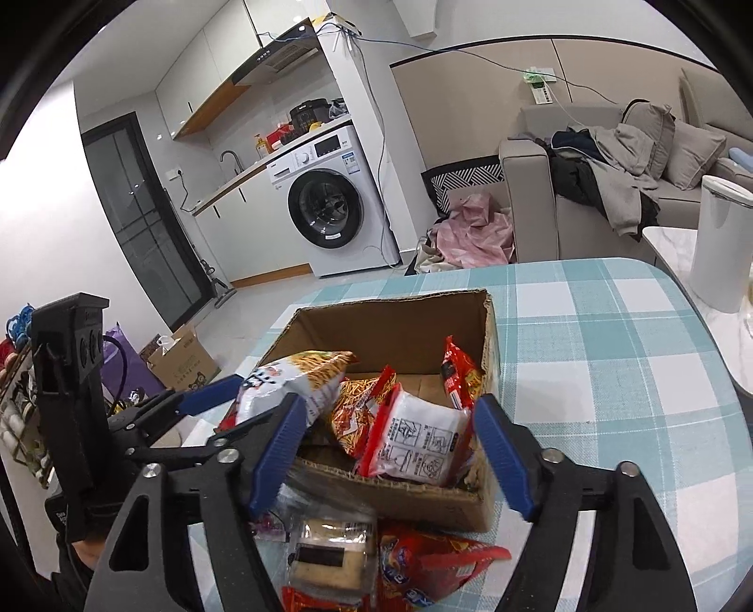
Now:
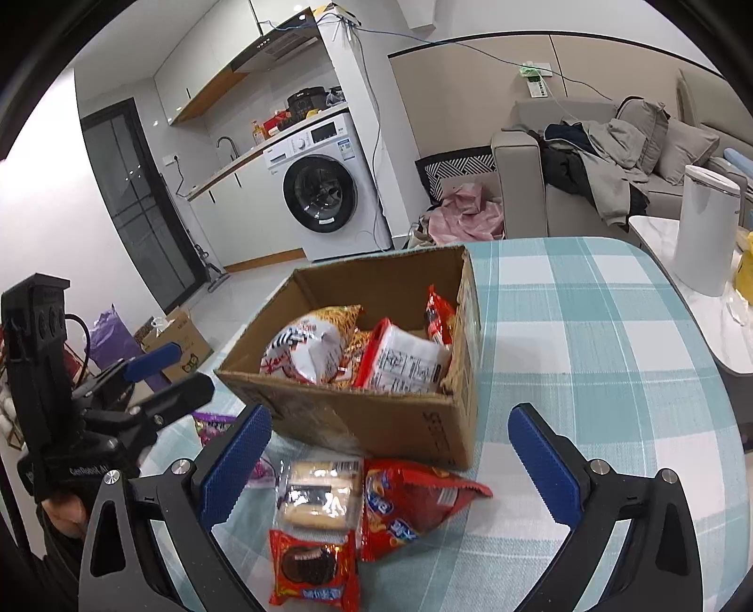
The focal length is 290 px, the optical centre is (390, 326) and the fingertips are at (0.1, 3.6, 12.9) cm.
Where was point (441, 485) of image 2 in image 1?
[459, 564]
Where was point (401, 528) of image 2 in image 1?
[417, 596]
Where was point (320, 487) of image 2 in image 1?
[333, 548]
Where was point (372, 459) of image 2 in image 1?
[386, 521]
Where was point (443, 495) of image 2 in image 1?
[460, 571]
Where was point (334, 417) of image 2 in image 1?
[345, 493]
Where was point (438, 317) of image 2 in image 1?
[456, 373]
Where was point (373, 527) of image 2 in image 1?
[388, 593]
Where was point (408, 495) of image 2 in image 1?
[425, 575]
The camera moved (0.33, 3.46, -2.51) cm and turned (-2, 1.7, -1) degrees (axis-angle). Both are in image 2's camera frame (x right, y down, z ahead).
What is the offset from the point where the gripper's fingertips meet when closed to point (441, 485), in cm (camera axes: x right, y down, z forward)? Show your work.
Same point in image 1: (459, 564)
Lens distortion: too large to triangulate
Depth ≈ 14.4 cm
Right of the camera ≈ 2.9 cm
Down from the camera ≈ 9.0 cm
From the fingertips = (right, down, depth) - fingertips = (2.9, 9.0, 14.4) - (0.1, 3.6, 12.9) = (2.8, 5.4, 1.5) cm
Between the fingers? no
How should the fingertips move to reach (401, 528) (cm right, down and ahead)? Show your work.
Same point in image 1: (417, 596)
Lens distortion: too large to triangulate
Depth ≈ 15.0 cm
Right of the camera ≈ 0.7 cm
Down from the camera ≈ 12.7 cm
From the fingertips = (right, down, depth) - fingertips = (0.7, 12.7, 15.0) - (0.1, 3.6, 12.9) = (0.6, 9.1, 2.1) cm
Between the fingers? no
